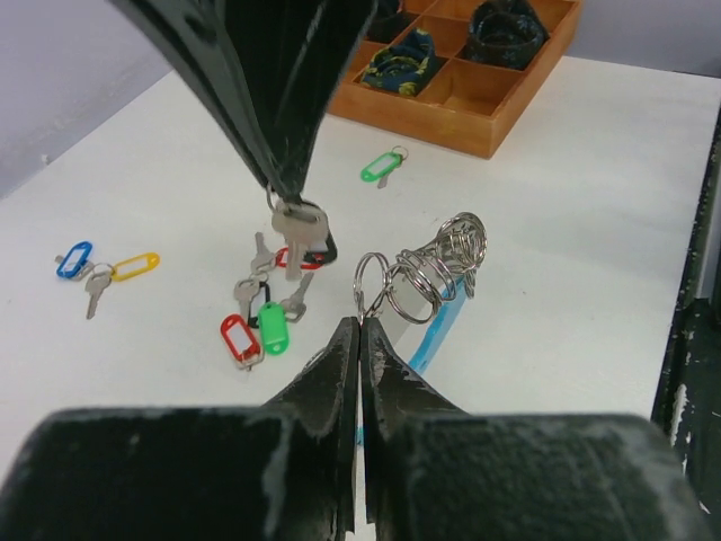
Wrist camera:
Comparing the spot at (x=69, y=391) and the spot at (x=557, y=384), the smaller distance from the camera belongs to the spot at (x=557, y=384).
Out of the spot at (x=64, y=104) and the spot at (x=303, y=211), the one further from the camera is the spot at (x=64, y=104).
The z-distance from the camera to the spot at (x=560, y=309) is 0.35 m.
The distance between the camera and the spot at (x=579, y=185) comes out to 0.42 m.
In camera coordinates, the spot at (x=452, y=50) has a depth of 0.54 m.
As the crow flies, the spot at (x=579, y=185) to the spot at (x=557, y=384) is 0.21 m.
